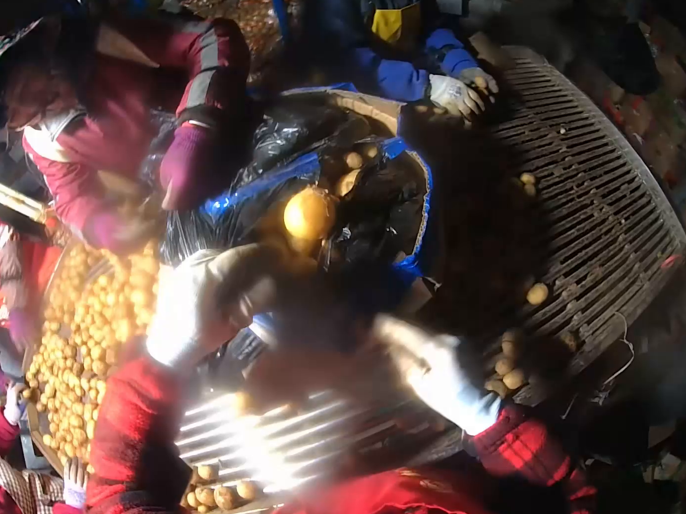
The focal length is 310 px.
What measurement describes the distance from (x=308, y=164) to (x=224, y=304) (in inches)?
9.45

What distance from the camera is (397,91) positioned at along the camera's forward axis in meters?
0.663

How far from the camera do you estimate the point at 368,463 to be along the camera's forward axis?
18.80 inches

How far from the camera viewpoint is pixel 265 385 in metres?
0.382

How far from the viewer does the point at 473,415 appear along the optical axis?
0.269 m

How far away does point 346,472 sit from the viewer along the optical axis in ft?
1.552

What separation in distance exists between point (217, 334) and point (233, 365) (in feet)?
0.546

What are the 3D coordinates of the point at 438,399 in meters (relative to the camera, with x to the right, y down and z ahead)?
(0.102, 0.145, 0.283)

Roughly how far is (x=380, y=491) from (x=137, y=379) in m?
0.254

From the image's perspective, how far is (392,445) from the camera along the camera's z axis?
0.490m

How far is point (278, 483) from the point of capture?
1.535 feet

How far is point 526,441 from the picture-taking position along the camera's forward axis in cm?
24.0

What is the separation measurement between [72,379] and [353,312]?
89.5 centimetres

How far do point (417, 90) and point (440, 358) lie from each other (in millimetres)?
618

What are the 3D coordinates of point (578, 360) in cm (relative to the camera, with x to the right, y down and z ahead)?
(47.4, 18.1, 44.7)

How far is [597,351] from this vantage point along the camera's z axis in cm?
44.8

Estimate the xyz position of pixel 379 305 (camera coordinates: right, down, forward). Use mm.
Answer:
(42, 55, 347)
